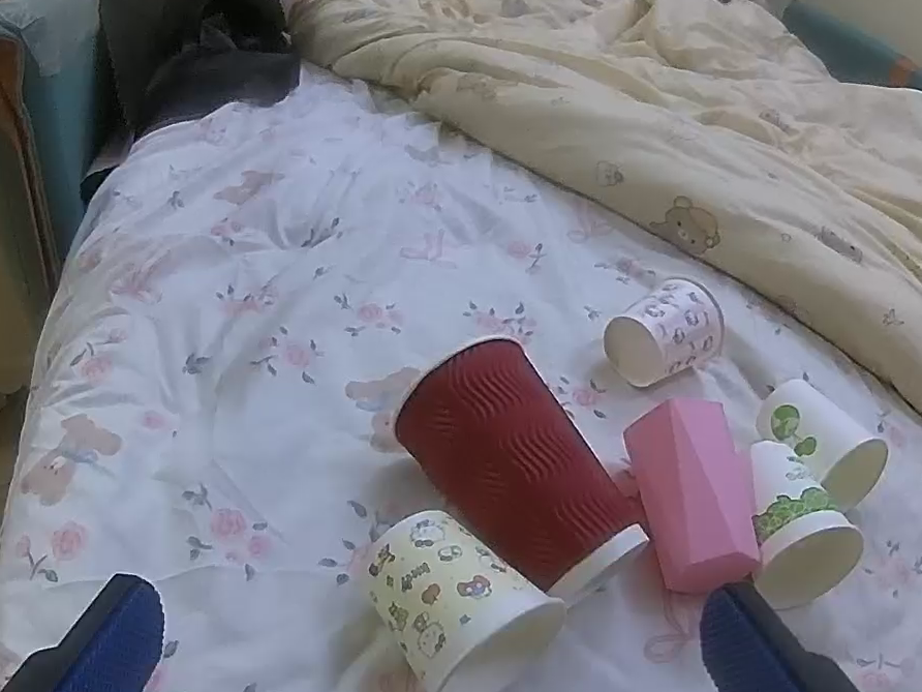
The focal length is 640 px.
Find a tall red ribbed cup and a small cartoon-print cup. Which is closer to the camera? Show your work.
Tall red ribbed cup: pixel (486, 430), depth ≈ 31.0 cm
Small cartoon-print cup: pixel (468, 622), depth ≈ 23.2 cm
Comparison: 23.2 < 31.0
Answer: small cartoon-print cup
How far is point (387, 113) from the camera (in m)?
0.74
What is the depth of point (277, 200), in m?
0.54
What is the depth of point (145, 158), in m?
0.54
